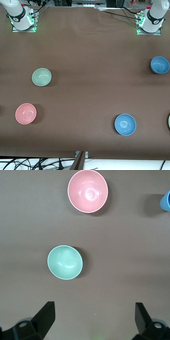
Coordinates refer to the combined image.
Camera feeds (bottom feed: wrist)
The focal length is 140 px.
<question>How should I move, left or right, to get my gripper in line with the green bowl at pixel <64, 262>? Reply in plain English.</question>
<answer>In the photo, the green bowl at pixel <64, 262> is found to the left of the gripper.</answer>
<question>If we only count the gripper's forward direction, how far is the green bowl at pixel <64, 262> from the fingertips? (in centimeters) Reply in plain English.</question>
<answer>Measured along the approach axis, the fingertips are short of the green bowl at pixel <64, 262> by 40.5 cm.</answer>
